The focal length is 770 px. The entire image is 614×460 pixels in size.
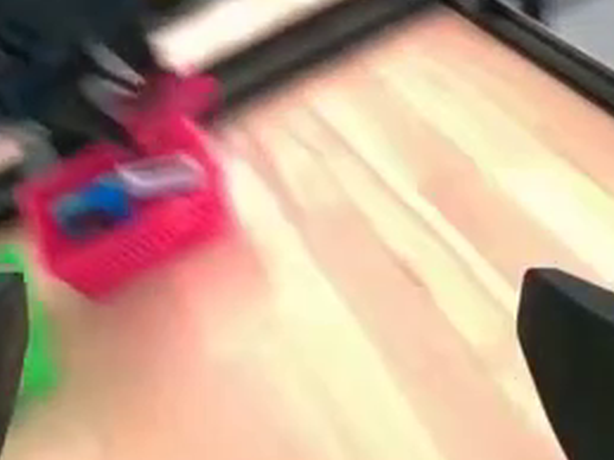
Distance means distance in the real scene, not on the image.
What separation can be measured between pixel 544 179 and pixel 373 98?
0.172 m

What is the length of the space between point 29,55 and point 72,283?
22.8 centimetres

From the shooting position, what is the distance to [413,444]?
452mm

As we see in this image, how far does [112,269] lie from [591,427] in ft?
1.653

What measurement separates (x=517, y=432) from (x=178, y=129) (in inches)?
13.23

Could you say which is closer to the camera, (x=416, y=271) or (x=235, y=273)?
(x=416, y=271)

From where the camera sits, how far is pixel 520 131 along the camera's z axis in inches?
23.51

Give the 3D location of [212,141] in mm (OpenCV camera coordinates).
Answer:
(-86, -80, 686)

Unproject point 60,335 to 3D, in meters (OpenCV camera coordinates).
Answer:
(-0.187, 0.080, 0.572)

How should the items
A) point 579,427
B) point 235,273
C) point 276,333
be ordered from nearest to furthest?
1. point 579,427
2. point 276,333
3. point 235,273

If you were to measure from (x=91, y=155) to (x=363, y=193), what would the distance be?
0.747 feet

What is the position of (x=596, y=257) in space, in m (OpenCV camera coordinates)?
(0.178, 0.016, 0.507)

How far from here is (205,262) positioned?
58.7 centimetres

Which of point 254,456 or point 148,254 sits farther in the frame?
point 148,254

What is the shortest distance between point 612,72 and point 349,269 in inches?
9.69

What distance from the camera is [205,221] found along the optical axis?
582 mm

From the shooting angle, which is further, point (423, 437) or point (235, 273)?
point (235, 273)

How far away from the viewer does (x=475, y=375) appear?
471 millimetres

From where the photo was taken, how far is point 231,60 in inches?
29.11

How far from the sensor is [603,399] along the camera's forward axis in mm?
95

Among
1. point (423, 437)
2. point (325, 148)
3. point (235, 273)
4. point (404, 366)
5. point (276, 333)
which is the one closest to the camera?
point (423, 437)

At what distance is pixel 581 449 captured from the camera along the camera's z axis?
10.0 centimetres

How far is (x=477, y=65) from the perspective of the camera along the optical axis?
2.172 ft
